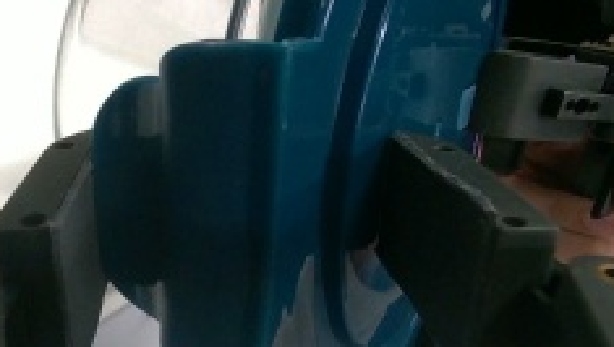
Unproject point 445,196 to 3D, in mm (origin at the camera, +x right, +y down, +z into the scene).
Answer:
(22, 4, 95)

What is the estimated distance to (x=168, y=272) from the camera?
9.2 cm

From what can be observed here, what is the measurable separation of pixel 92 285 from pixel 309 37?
0.053 m

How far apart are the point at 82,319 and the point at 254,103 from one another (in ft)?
0.139

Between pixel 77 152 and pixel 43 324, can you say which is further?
pixel 77 152

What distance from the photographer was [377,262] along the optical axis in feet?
0.419

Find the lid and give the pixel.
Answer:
(390, 97)

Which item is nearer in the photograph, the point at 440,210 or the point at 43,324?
the point at 43,324

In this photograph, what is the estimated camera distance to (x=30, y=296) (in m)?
0.075

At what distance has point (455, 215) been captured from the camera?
9.3 centimetres

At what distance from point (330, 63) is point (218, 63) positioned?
0.064 feet

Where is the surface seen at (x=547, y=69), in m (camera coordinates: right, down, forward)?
(0.066, -0.029, 0.172)

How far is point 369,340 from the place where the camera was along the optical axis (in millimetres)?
138

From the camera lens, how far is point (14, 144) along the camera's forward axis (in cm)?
39.1

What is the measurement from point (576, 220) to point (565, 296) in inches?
7.62

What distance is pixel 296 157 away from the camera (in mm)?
87

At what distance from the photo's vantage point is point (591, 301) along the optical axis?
0.074 metres
